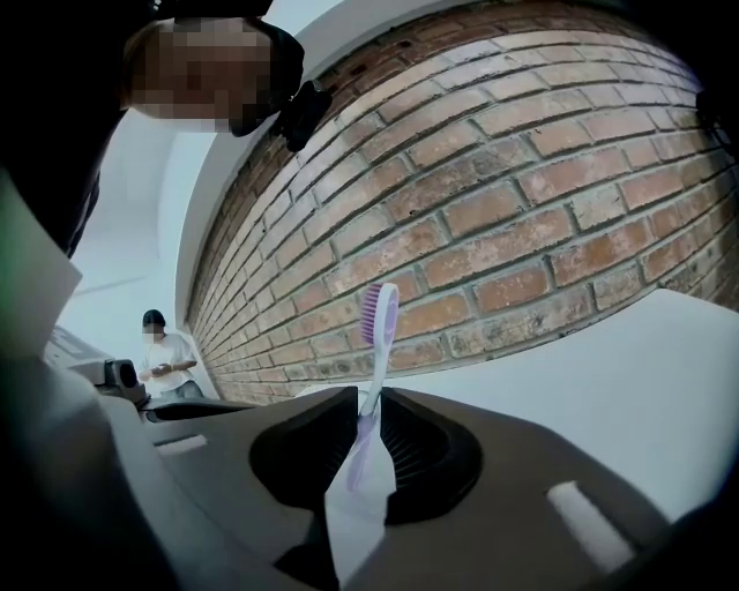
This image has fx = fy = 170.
How far is the surface at (349, 167) from the lilac plastic toothbrush located at (378, 328) (cm)?
Answer: about 30.0 centimeters
What's the distance from my viewpoint to the surface at (274, 244) (cm)?
Answer: about 38.6 centimeters
Where along the depth axis is the lilac plastic toothbrush located at (378, 328), counting from the camera (cm)?
Answer: about 9.4 centimeters
What's the depth to the surface at (401, 172) (cm)?
Answer: about 23.0 centimeters
ok so the surface at (455, 379) and the surface at (259, 199), which one is further away from the camera in this shot
Answer: the surface at (259, 199)
Does the camera see the surface at (349, 167) from a shorter distance than the surface at (299, 306)?
Answer: yes
What's the distance from my viewpoint to the surface at (310, 287) (cm)?
Answer: about 35.6 centimeters
